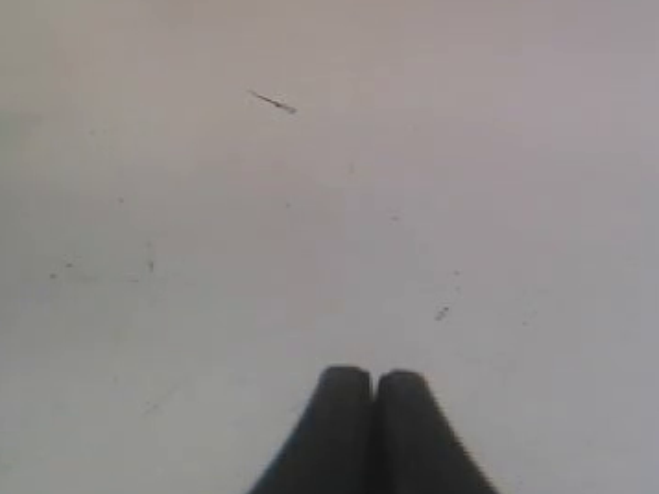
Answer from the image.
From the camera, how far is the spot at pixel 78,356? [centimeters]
Close to 36.4 cm.
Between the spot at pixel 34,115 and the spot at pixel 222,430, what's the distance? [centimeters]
About 26.8 cm.
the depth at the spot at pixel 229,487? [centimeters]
Its depth is about 30.9 cm.
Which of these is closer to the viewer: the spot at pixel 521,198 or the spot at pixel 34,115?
Looks like the spot at pixel 521,198.
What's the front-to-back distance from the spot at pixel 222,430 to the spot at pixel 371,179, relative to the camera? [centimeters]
The spot at pixel 371,179 sits 10.3 cm further back.
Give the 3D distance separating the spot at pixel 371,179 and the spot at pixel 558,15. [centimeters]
Approximately 19.3 cm.
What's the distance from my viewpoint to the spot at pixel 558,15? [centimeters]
It's 53.8 cm away.
